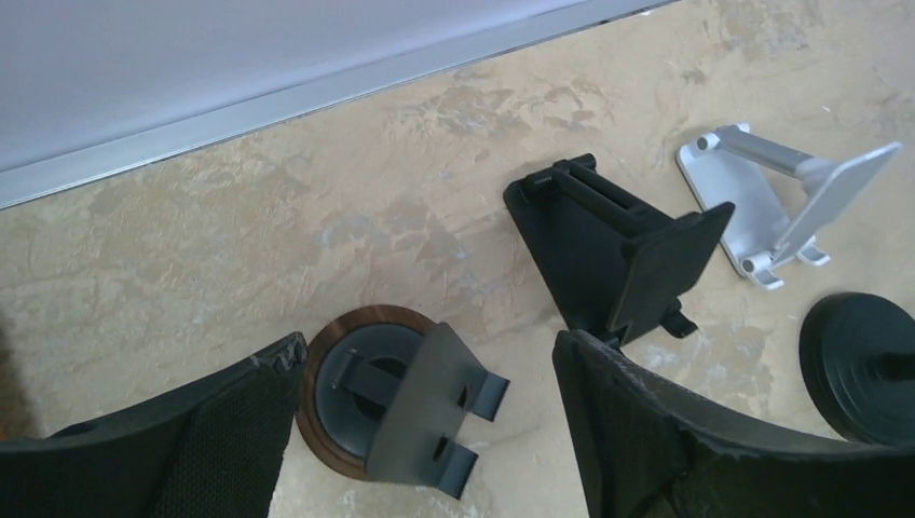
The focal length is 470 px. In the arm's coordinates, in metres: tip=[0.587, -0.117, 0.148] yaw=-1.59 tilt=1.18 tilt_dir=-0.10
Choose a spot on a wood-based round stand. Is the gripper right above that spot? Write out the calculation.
Wood-based round stand: pixel (421, 416)
Going straight down, the gripper lands at: (425, 356)
Error right in the picture ~ 0.002 m
Error up in the picture ~ -0.021 m
Picture right, in the arm's axes = (cos(yaw), sin(yaw)) = (cos(-1.59), sin(-1.59)) = (-0.019, -1.000)
Picture up, in the arm's axes = (-sin(yaw), cos(yaw)) = (1.000, -0.019)
Move = error right * picture right + error up * picture up = 0.002 * (-0.019, -1.000) + (-0.021) * (1.000, -0.019) = (-0.021, -0.002) m
Goal = tip + move = (0.587, -0.117) + (-0.021, -0.002) = (0.566, -0.119) m
Distance to move = sqrt((-0.021)**2 + (-0.002)**2) = 0.021 m
Lined up (within 0.02 m)? 0.021 >= 0.02, so no
